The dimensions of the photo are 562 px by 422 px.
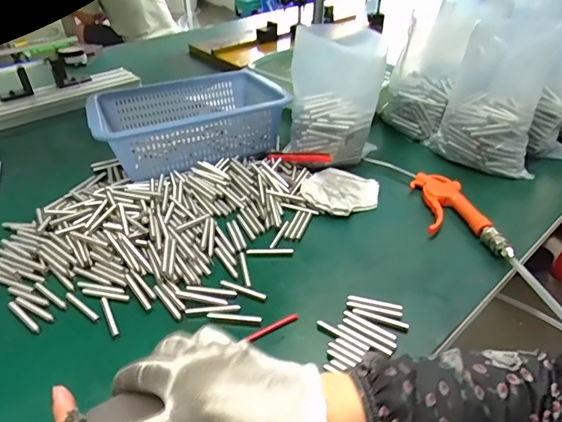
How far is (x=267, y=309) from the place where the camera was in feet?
1.471

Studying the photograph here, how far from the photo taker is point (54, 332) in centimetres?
43.0

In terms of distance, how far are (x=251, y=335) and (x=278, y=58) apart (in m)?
0.815

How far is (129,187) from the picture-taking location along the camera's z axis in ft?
1.933

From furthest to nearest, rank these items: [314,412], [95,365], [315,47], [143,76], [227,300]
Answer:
[143,76] → [315,47] → [227,300] → [95,365] → [314,412]

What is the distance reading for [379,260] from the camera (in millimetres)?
516

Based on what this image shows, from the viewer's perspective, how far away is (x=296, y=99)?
0.669m

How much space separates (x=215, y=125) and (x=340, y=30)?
2.729 ft

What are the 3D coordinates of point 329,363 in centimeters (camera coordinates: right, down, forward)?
(4.7, 14.7, 39.3)

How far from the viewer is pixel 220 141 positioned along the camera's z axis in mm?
746

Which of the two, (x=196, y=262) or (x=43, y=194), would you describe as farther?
(x=43, y=194)

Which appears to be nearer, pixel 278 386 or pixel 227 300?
pixel 278 386

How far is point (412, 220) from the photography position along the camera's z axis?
56.9 cm

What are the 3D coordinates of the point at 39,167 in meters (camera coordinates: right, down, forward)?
(-0.440, -0.079, 0.739)

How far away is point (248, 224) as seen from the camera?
0.562 metres

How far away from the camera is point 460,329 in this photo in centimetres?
43.7

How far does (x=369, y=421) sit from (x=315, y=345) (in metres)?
0.159

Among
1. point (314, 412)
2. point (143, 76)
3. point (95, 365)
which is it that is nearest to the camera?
point (314, 412)

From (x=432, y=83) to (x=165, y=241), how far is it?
56.0cm

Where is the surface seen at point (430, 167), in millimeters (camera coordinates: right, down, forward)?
(281, -82, 765)

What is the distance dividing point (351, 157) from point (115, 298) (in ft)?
1.359

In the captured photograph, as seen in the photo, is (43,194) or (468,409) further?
(43,194)

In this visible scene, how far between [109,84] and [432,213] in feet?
2.583
